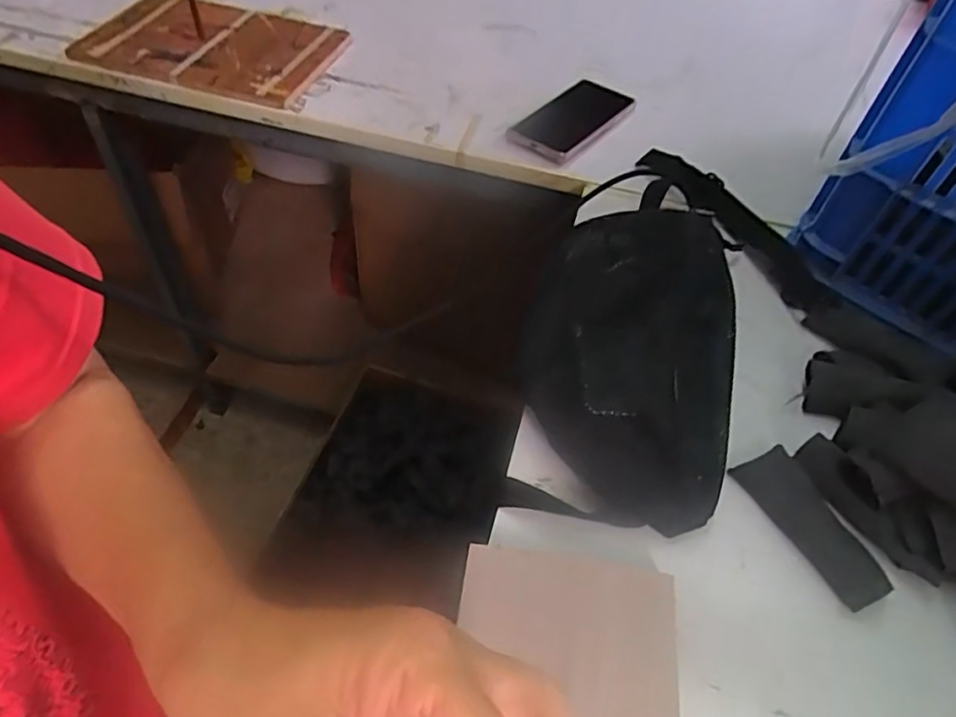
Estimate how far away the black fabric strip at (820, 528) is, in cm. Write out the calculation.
Endpoints: (753, 458), (879, 599)
True size ≈ 12.1 cm
Size in the image = √((879 − 753)² + (599 − 458)²) = 189 px
Focal length ≈ 610 px
Distance = focal length × true size / size in the image = 610 × 12.1 / 189 = 39.1 cm
